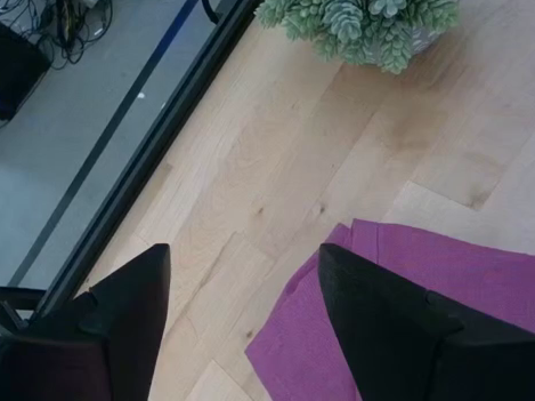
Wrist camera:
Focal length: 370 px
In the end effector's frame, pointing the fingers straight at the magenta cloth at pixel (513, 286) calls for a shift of 14 centimetres right and 5 centimetres down.
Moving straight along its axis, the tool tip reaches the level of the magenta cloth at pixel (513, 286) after 7 centimetres.
